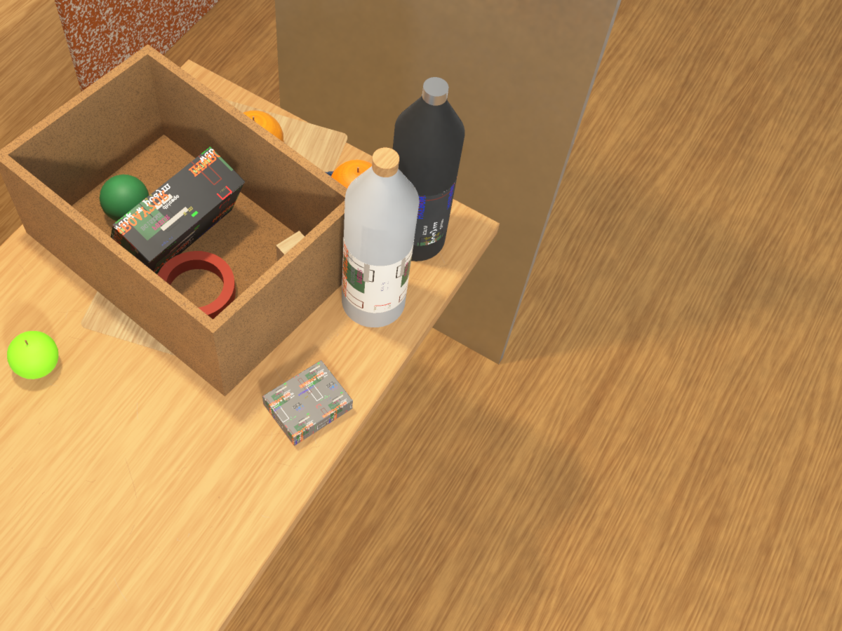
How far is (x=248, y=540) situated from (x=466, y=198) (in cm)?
89.9

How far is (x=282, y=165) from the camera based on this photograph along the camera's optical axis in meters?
1.345

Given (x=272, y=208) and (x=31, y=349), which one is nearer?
(x=31, y=349)

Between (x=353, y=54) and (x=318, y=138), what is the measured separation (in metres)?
0.303

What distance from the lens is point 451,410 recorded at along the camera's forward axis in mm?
2280

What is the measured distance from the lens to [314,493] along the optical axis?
1.287m

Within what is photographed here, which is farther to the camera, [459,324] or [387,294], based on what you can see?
[459,324]

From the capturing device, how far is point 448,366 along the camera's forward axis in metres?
2.334

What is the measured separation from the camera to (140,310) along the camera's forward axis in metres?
1.314

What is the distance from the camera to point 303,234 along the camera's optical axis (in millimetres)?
1445

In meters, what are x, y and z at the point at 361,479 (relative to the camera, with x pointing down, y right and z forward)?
(0.348, -0.127, 2.182)

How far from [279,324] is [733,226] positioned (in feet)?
5.310

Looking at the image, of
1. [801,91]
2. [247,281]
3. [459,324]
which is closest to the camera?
[247,281]

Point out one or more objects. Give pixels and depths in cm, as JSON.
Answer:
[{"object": "box", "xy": [179, 211], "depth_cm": 133.6}]

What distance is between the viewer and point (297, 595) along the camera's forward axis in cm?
204.9

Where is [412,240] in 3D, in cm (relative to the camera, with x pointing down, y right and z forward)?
(-9.2, -1.1, 126.1)

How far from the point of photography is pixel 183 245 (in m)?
1.397

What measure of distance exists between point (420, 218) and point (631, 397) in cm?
112.4
